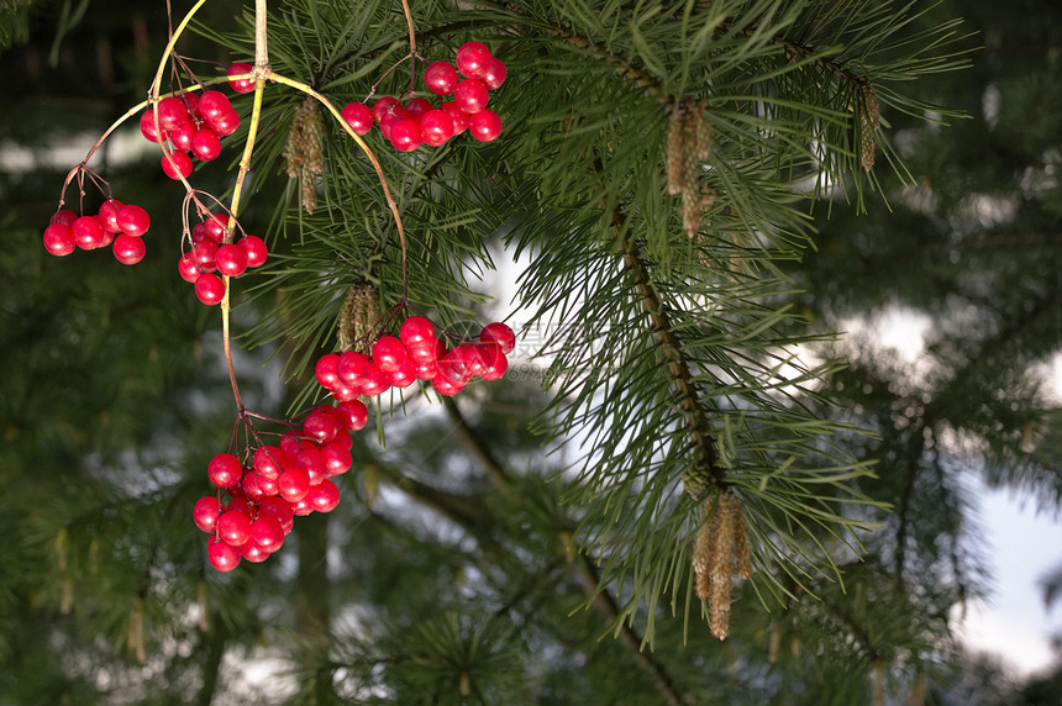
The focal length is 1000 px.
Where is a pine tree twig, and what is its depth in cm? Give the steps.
Position in the image: (674, 368)
Edge pixels: (618, 210), (714, 484)
Size in the image = sqrt((714 - 618)**2 + (484 - 210)**2) = 290 px
Actual size ~ 8.7 cm
Depth = focal length * actual size / size in the image = 1000 * 8.7 / 290 = 30.0 cm
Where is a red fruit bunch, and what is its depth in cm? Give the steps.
Position in the image: (416, 361)
Edge pixels: (317, 375), (515, 343)
Size in the image = sqrt((515 - 317)**2 + (375 - 343)**2) = 201 px
Actual size ~ 5.5 cm
Depth = focal length * actual size / size in the image = 1000 * 5.5 / 201 = 27.4 cm
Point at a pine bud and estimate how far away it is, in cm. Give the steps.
Position in the image: (306, 151)
Edge pixels: (306, 96), (308, 212)
Size in the image = sqrt((308 - 306)**2 + (212 - 96)**2) = 116 px
Actual size ~ 3.2 cm
Depth = focal length * actual size / size in the image = 1000 * 3.2 / 116 = 27.6 cm
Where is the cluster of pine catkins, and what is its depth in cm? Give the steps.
Position in the image: (721, 557)
Edge pixels: (715, 636), (725, 489)
Size in the image = sqrt((725 - 715)**2 + (636 - 489)**2) = 147 px
Actual size ~ 4.1 cm
Depth = focal length * actual size / size in the image = 1000 * 4.1 / 147 = 27.9 cm
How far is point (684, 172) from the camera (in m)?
0.238
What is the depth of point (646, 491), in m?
0.299
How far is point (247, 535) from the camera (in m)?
0.279
